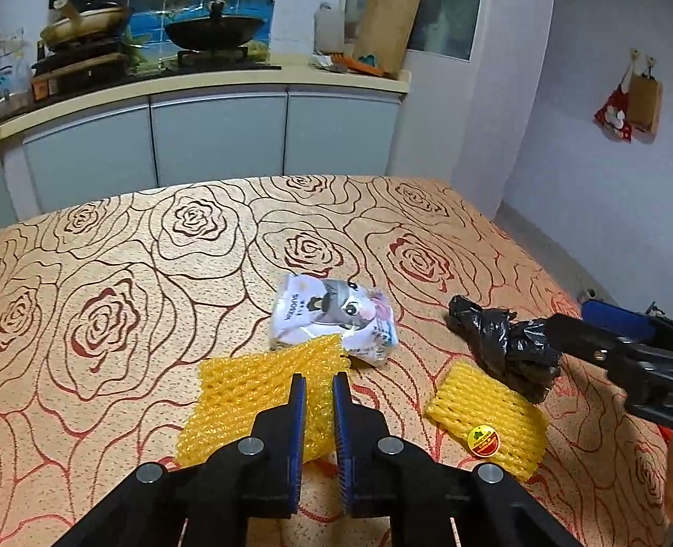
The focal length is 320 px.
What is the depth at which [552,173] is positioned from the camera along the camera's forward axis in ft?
5.702

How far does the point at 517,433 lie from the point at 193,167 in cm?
88.3

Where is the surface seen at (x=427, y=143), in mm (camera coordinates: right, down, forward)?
(278, -397, 904)

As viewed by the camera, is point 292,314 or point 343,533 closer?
point 343,533

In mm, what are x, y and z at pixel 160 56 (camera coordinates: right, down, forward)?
(-657, -876, 915)

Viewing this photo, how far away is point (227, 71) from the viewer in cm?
67.6

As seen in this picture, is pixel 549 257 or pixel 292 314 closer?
pixel 292 314

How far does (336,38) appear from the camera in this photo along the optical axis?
1.096 metres

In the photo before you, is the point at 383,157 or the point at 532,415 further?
the point at 383,157

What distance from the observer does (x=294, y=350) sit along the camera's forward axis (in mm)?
135

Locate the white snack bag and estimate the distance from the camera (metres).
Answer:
(334, 319), 0.169 metres

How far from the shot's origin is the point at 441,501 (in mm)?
51

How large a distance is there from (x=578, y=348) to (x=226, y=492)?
0.539 feet

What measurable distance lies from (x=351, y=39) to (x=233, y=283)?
1.283 metres

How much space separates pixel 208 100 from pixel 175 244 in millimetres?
628

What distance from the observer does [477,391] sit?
0.162 meters

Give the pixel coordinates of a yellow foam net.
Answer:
(487, 419)

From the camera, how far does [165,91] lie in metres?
0.621

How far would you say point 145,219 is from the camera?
0.922 feet
